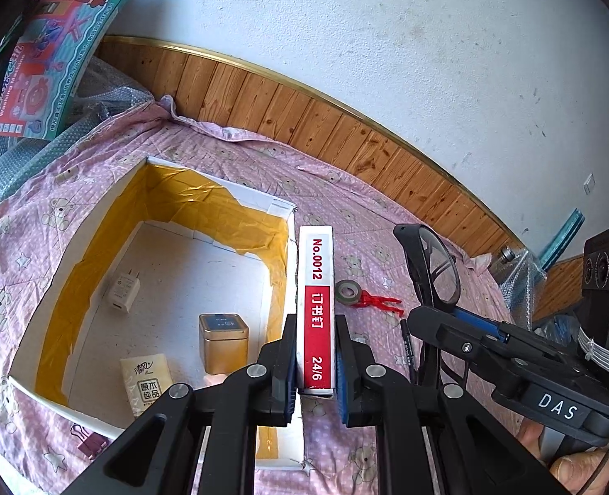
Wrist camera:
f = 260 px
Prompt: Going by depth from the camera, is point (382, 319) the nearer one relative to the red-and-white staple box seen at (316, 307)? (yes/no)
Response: No

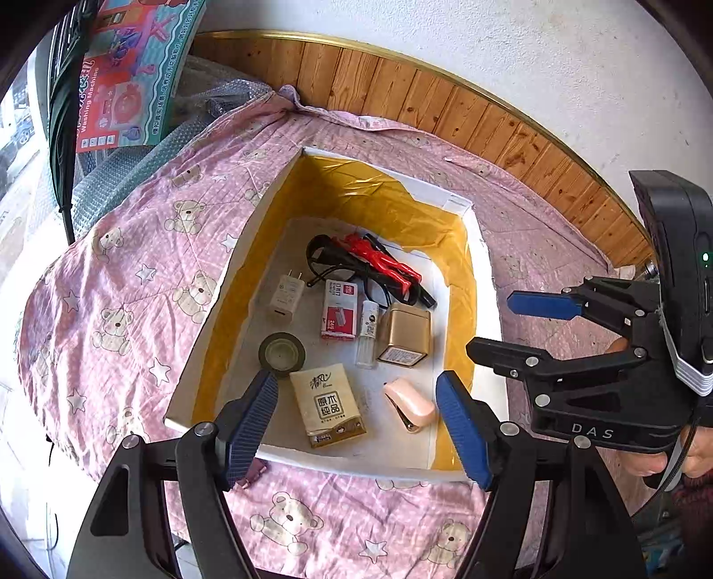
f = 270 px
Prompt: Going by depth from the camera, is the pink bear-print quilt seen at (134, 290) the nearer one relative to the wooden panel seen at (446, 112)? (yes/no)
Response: Yes

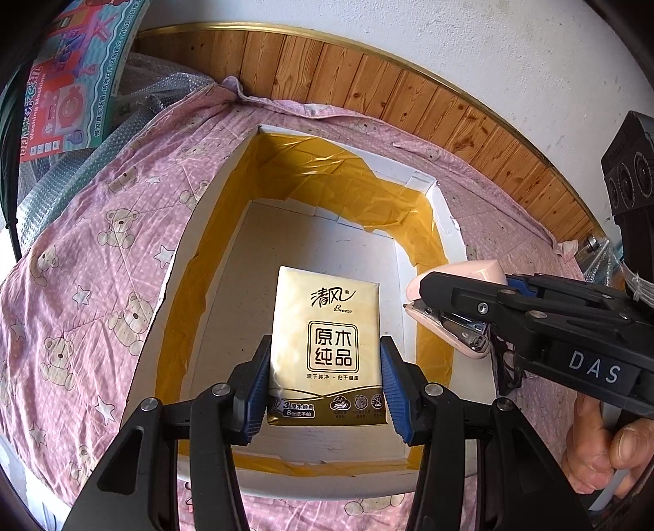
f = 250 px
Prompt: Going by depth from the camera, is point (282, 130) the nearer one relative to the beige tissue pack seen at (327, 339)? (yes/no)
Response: No

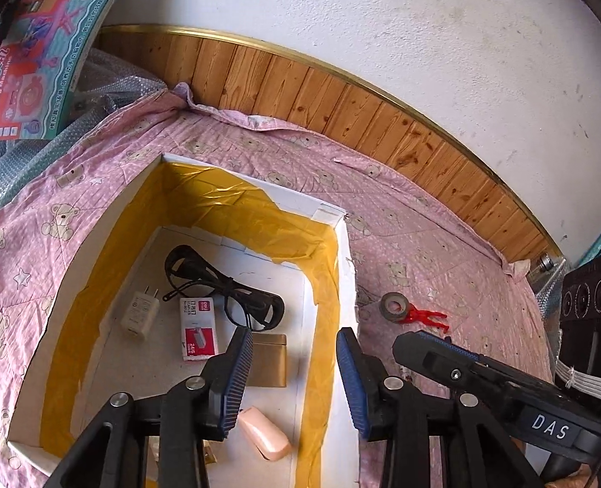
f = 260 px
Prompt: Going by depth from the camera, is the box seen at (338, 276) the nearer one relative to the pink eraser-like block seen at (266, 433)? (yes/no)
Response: No

